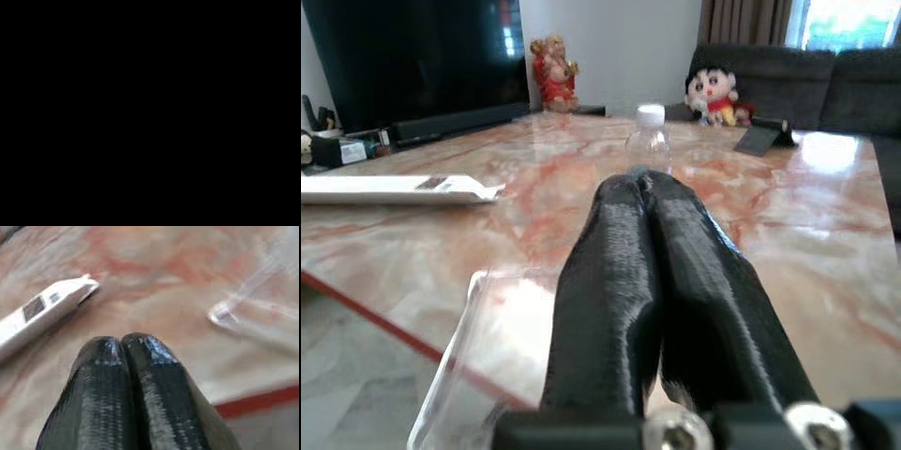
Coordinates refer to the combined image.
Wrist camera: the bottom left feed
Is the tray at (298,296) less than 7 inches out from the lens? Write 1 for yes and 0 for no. 0
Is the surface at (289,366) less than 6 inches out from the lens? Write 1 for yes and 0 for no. 0
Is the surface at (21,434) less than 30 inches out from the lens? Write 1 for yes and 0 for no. 1
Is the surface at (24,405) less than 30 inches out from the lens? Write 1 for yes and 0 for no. 1
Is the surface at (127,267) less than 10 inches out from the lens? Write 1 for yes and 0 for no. 0
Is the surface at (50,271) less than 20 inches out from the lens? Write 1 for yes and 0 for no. 0
